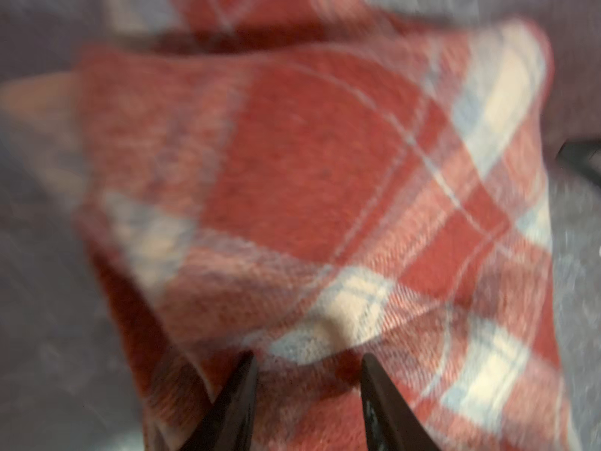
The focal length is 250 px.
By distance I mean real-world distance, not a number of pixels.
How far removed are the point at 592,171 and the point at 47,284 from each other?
281 mm

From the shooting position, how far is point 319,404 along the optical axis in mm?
99

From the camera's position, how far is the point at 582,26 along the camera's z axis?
230 millimetres

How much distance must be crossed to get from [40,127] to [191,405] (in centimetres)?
10.4

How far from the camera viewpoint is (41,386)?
8.9cm

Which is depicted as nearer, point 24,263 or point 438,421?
point 24,263

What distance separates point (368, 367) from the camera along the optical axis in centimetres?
8.4

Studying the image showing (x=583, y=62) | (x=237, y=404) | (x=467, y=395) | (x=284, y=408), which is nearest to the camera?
(x=237, y=404)

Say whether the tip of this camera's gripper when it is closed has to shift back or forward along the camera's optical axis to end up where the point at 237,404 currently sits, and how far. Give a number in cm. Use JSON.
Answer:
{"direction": "back", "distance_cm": 2.3}

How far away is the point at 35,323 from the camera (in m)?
0.088

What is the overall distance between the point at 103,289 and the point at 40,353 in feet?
0.089

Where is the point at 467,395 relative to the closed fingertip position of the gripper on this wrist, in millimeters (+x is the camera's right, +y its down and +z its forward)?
(80, 28, 28)

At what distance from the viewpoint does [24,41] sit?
0.290 ft

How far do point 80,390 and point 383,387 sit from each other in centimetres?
10.4

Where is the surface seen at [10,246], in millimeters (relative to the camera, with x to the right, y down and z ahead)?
(-95, 6, 86)

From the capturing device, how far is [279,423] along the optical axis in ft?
0.312

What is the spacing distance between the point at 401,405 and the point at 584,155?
19.3 cm

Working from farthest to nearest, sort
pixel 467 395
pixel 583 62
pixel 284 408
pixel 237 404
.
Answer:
1. pixel 583 62
2. pixel 467 395
3. pixel 284 408
4. pixel 237 404

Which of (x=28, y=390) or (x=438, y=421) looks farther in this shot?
(x=438, y=421)

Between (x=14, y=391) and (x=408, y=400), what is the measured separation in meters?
0.145

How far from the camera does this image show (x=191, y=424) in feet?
0.293

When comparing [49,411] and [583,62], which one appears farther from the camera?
[583,62]

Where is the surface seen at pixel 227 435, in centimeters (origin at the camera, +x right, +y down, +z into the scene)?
(-1.8, 4.9, 6.4)

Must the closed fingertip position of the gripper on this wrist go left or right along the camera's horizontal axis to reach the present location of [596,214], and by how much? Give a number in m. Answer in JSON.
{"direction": "right", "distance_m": 0.283}

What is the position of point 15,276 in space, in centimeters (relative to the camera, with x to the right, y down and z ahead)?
(-9.4, 1.6, 8.7)

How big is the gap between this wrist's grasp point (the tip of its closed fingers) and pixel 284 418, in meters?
0.019

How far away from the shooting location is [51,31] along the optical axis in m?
0.091
